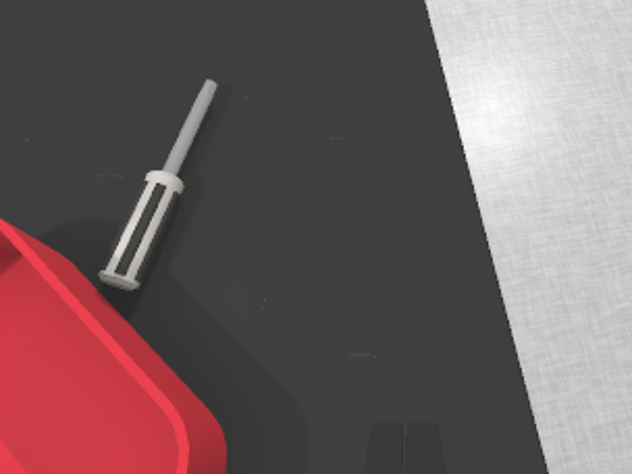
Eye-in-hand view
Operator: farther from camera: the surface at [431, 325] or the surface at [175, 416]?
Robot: surface at [431, 325]
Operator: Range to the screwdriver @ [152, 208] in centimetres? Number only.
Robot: 42.2
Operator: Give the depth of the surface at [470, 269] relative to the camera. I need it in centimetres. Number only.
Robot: 40.4
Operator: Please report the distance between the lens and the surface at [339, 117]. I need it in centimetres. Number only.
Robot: 45.4
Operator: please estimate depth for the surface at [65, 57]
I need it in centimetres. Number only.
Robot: 50.3
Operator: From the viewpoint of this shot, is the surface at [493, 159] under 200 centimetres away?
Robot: yes
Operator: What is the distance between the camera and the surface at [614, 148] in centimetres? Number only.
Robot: 105.0
